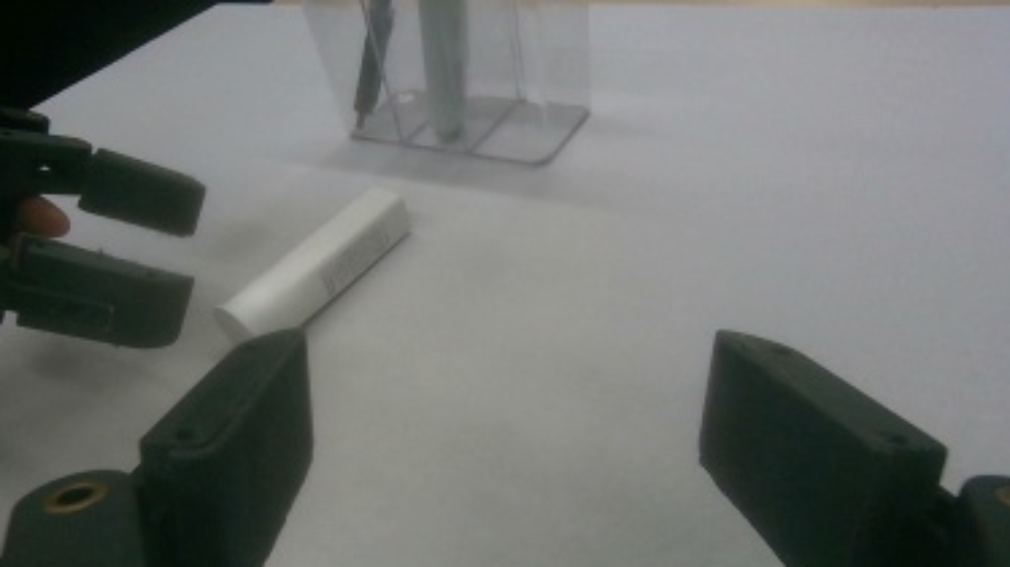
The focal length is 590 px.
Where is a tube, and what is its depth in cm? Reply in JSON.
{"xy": [320, 263], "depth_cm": 22.7}
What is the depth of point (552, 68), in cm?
25.6
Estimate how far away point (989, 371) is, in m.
0.165
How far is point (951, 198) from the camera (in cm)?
21.4
